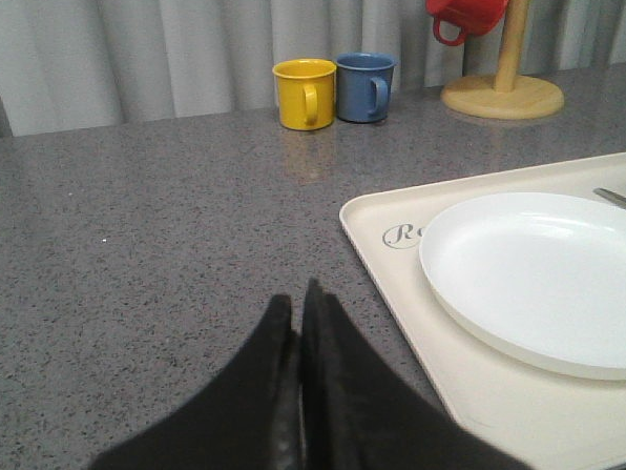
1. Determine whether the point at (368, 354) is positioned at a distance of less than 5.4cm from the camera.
No
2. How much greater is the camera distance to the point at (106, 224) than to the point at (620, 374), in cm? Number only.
17.3
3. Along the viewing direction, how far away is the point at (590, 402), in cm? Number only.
27.7
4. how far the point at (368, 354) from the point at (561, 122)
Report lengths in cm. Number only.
60.2
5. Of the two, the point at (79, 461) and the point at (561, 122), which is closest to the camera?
point at (79, 461)
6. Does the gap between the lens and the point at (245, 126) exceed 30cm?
Yes
